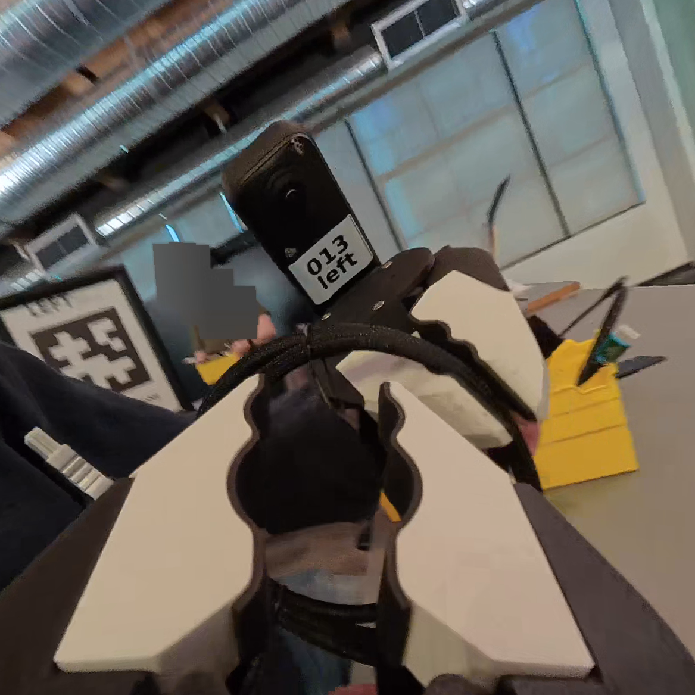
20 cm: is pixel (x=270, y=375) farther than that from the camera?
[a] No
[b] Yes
a
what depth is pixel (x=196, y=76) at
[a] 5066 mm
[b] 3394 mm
b
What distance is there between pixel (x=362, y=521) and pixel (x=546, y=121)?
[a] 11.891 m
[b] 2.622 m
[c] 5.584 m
c
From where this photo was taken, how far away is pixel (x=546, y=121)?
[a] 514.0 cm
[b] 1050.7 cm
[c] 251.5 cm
a
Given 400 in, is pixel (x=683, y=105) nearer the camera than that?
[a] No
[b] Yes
b
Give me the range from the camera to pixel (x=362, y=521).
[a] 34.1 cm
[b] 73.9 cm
a
